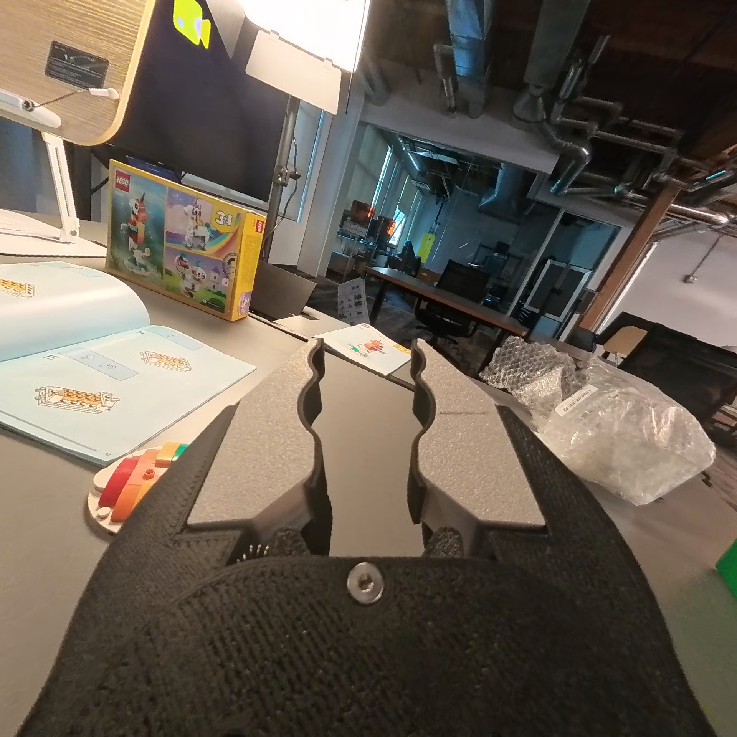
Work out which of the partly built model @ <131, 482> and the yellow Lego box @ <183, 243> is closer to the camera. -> The partly built model.
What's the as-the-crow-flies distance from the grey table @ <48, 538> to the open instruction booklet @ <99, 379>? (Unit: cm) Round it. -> 13 cm.
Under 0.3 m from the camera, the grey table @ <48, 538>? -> Yep.
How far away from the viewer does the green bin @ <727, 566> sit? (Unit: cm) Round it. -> 27 cm.
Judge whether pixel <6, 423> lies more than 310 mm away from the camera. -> Nope.
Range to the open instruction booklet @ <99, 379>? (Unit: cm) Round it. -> 23 cm.
